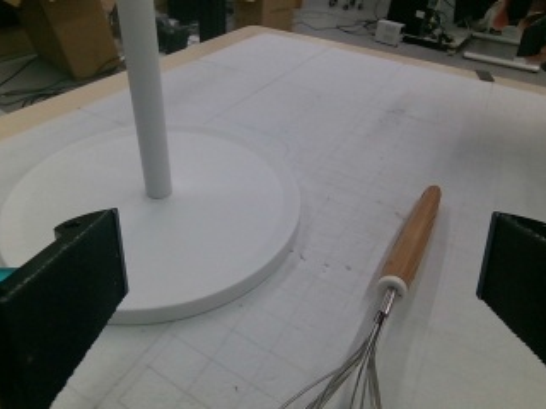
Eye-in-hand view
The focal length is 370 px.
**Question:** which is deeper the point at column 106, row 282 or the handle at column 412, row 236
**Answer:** handle at column 412, row 236

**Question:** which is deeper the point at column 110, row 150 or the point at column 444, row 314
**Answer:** point at column 110, row 150

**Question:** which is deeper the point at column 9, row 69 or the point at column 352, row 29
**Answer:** point at column 352, row 29

